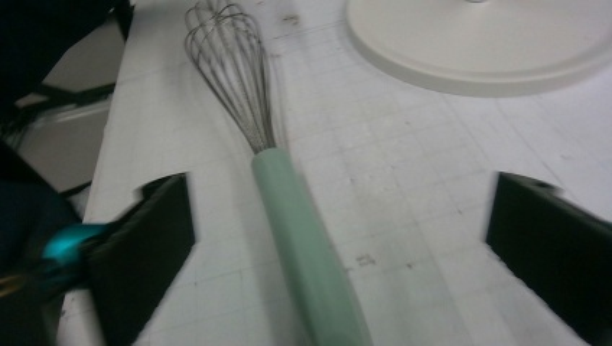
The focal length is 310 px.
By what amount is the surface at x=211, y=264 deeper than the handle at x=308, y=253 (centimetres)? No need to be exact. around 3 cm
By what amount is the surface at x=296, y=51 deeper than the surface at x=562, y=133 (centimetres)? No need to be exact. around 8 cm
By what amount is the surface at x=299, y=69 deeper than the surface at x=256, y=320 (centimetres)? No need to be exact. around 10 cm
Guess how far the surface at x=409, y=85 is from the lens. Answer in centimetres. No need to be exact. around 22 cm
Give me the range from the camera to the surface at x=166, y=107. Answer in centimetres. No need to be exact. around 25 cm
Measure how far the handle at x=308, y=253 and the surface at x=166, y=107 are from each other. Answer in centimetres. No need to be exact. around 18 cm
